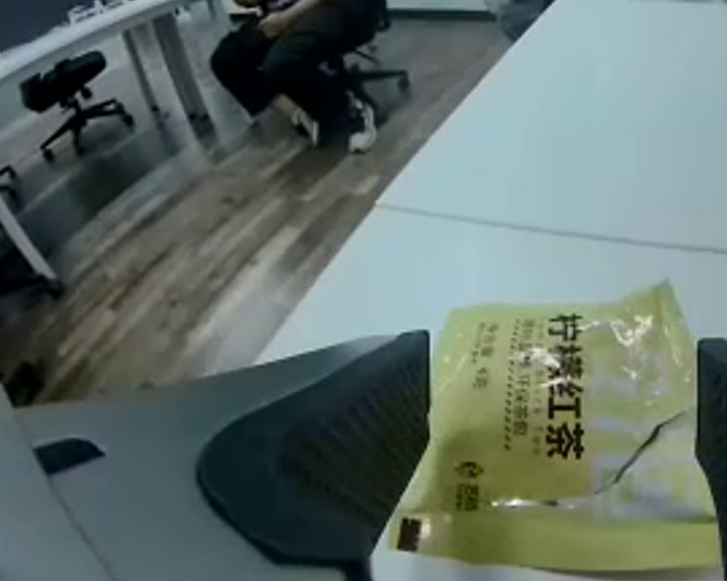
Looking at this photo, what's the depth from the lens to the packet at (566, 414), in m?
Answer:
roughly 0.116 meters
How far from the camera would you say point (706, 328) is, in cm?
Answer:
roughly 12.0 centimeters
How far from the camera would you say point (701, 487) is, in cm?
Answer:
roughly 9.9 centimeters
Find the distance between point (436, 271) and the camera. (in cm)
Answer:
roughly 18.6 centimeters
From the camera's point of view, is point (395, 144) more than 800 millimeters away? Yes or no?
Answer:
yes
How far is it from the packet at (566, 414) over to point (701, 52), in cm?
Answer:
roughly 38.3 centimeters
